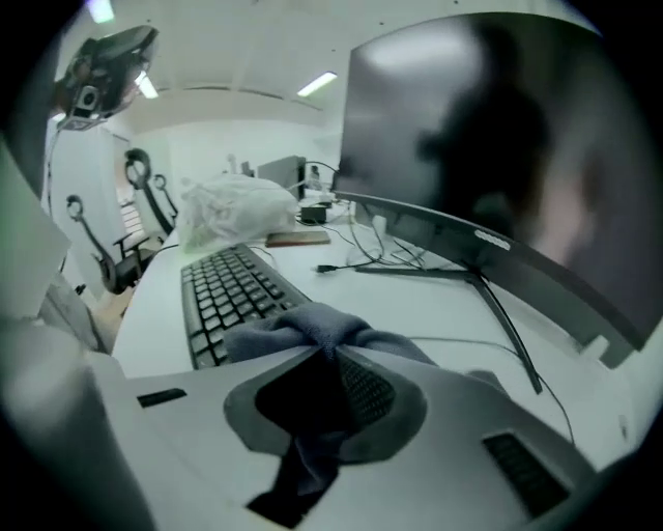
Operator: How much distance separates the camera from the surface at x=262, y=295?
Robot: 6.7 in.
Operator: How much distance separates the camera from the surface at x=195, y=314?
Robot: 5.4 in.
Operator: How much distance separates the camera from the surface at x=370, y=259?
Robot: 11.7 in.
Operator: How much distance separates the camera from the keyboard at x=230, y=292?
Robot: 6.7 in.
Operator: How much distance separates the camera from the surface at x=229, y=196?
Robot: 12.1 in.
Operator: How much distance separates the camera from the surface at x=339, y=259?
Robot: 11.6 in.
